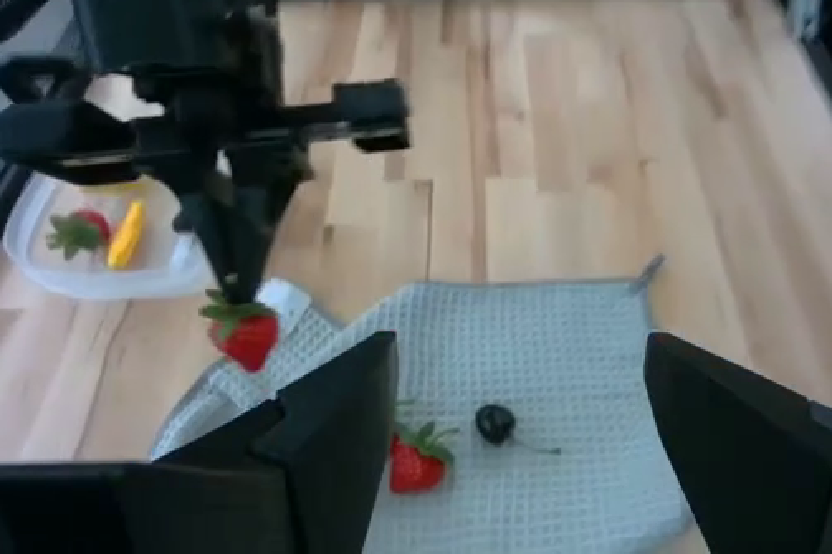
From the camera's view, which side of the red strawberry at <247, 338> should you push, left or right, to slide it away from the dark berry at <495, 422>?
Right

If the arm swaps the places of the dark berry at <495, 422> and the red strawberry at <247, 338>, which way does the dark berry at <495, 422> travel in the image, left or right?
Left

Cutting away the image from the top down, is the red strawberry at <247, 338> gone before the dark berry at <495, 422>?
Yes

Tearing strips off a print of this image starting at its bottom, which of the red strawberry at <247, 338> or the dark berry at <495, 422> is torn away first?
The dark berry

